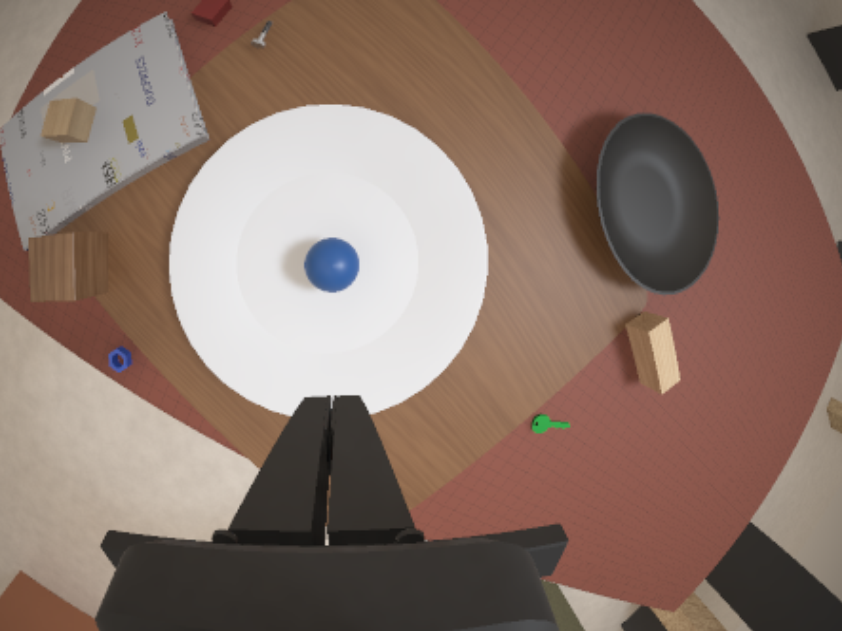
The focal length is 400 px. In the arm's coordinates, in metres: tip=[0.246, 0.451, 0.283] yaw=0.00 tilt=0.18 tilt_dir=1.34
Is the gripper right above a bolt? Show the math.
Bolt: at (263, 35)
Spot straight below the gripper: (338, 317)
Error right in the image: about -0.056 m
Error up in the image: about 0.241 m
Image right, in the arm's axes = (cos(yaw), sin(yaw)) = (cos(0.00), sin(0.00)) = (1.000, 0.000)
Image up, in the arm's axes = (-sin(yaw), cos(yaw)) = (0.000, 1.000)
Move = error right * image right + error up * image up = -0.056 * (1.000, 0.000) + 0.241 * (0.000, 1.000) = (-0.056, 0.241) m
New position = tip + move = (0.246, 0.451) + (-0.056, 0.241) = (0.190, 0.692) m
Distance to move = sqrt((-0.056)^2 + 0.241^2) = 0.247 m
Lined up (within 0.02 m)? 0.247 >= 0.02, so no
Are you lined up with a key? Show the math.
Key: at (544, 422)
Spot straight below the gripper: (338, 317)
Error right in the image: about 0.190 m
Error up in the image: about -0.108 m
Image right, in the arm's axes = (cos(yaw), sin(yaw)) = (cos(0.00), sin(0.00)) = (1.000, 0.000)
Image up, in the arm's axes = (-sin(yaw), cos(yaw)) = (0.000, 1.000)
Move = error right * image right + error up * image up = 0.190 * (1.000, 0.000) + (-0.108) * (0.000, 1.000) = (0.190, -0.108) m
New position = tip + move = (0.246, 0.451) + (0.190, -0.108) = (0.436, 0.343) m
Distance to move = sqrt(0.190^2 + (-0.108)^2) = 0.219 m
Lined up (within 0.02 m)? 0.219 >= 0.02, so no
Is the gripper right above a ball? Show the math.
Ball: at (331, 265)
Spot straight below the gripper: (338, 317)
Error right in the image: about -0.002 m
Error up in the image: about 0.042 m
Image right, in the arm's axes = (cos(yaw), sin(yaw)) = (cos(0.00), sin(0.00)) = (1.000, 0.000)
Image up, in the arm's axes = (-sin(yaw), cos(yaw)) = (0.000, 1.000)
Move = error right * image right + error up * image up = -0.002 * (1.000, 0.000) + 0.042 * (0.000, 1.000) = (-0.002, 0.042) m
New position = tip + move = (0.246, 0.451) + (-0.002, 0.042) = (0.244, 0.493) m
Distance to move = sqrt((-0.002)^2 + 0.042^2) = 0.042 m
Lined up (within 0.02 m)? 0.042 >= 0.02, so no
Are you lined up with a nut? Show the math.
Nut: at (114, 358)
Spot straight below the gripper: (338, 317)
Error right in the image: about -0.205 m
Error up in the image: about -0.023 m
Image right, in the arm's axes = (cos(yaw), sin(yaw)) = (cos(0.00), sin(0.00)) = (1.000, 0.000)
Image up, in the arm's axes = (-sin(yaw), cos(yaw)) = (0.000, 1.000)
Move = error right * image right + error up * image up = -0.205 * (1.000, 0.000) + (-0.023) * (0.000, 1.000) = (-0.205, -0.023) m
New position = tip + move = (0.246, 0.451) + (-0.205, -0.023) = (0.041, 0.428) m
Distance to move = sqrt((-0.205)^2 + (-0.023)^2) = 0.206 m
Lined up (within 0.02 m)? 0.206 >= 0.02, so no
